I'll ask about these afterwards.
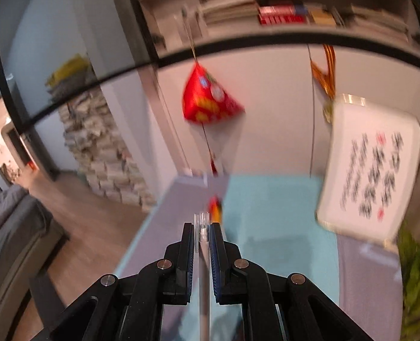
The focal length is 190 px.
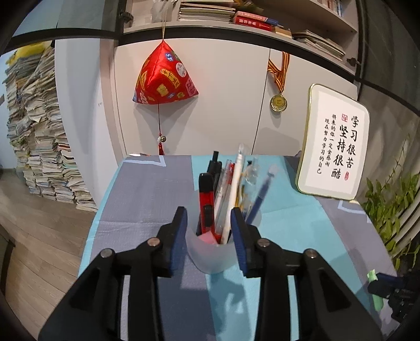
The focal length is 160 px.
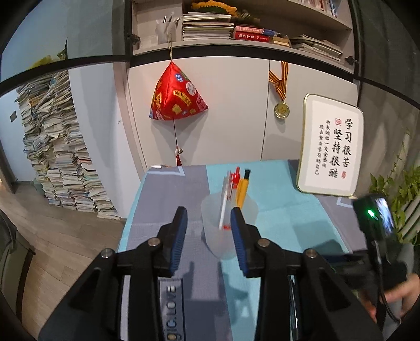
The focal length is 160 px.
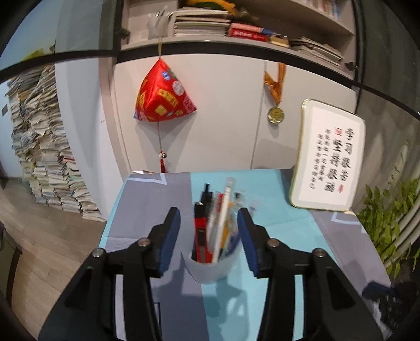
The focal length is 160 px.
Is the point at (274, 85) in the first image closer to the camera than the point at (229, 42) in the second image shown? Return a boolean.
false

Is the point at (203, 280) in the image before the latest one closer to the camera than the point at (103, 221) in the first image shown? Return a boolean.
true

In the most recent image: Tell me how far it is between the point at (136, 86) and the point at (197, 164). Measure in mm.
385 mm

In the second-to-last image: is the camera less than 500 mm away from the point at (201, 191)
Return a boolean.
true

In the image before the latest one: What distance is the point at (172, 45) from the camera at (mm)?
425 mm

